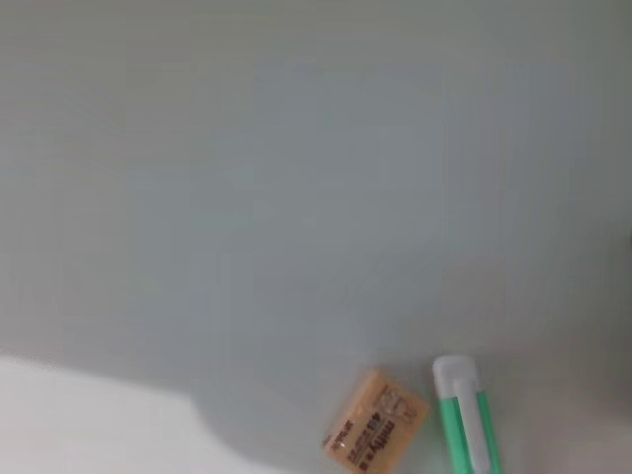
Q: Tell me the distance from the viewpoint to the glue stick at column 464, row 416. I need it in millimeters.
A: about 204mm
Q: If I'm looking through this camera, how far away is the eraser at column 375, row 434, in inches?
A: about 7.9in
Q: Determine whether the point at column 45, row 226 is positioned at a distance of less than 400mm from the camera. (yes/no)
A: yes
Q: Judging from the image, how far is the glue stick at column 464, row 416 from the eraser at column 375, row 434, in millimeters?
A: about 31mm
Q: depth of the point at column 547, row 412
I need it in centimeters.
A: about 21.4cm
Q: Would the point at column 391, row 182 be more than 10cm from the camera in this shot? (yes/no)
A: yes
